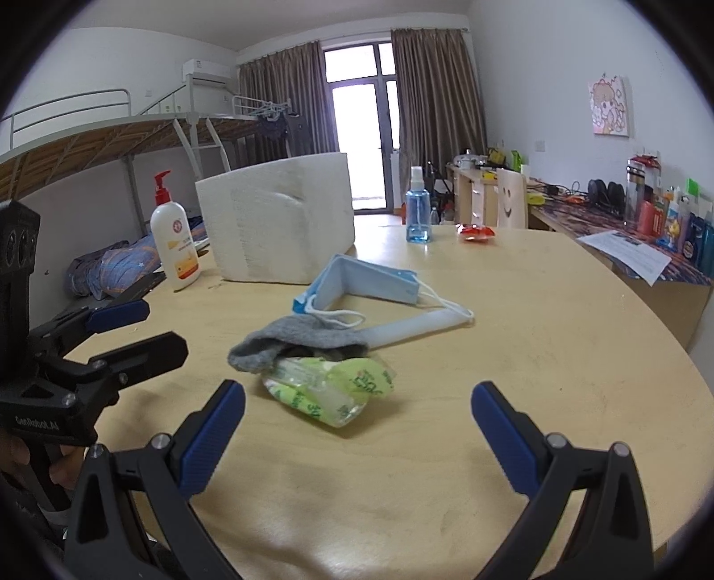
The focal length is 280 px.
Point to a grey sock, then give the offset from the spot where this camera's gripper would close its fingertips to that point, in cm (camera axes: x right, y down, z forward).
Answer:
(296,341), offset (-4.2, -1.1, 5.2)

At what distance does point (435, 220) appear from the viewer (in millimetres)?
2644

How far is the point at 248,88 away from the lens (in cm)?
286.7

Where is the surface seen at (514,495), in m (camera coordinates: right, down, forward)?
(0.086, 0.105, 0.104)

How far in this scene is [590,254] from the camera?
14.29 inches

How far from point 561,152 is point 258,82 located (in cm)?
392.0

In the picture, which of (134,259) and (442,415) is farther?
(134,259)

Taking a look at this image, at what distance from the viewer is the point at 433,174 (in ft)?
9.406

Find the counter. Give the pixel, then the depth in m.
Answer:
[536,339], 0.210 m

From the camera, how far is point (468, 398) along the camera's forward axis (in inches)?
6.72

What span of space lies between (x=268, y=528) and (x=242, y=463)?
4.9 centimetres

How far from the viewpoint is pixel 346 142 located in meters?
3.338

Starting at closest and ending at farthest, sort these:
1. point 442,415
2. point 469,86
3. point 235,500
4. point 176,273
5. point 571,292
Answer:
1. point 235,500
2. point 442,415
3. point 571,292
4. point 176,273
5. point 469,86

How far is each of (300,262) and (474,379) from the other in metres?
0.238

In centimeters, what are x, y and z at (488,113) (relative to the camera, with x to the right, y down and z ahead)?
(156.3, -227.8, 239.4)

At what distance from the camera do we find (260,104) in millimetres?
2351

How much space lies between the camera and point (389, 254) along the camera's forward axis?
1.340ft

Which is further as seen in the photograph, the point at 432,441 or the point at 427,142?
the point at 427,142

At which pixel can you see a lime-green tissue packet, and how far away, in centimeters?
(332, 392), 15.1 centimeters

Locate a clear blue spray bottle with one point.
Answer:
[418, 213]

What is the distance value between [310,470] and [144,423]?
0.155 metres
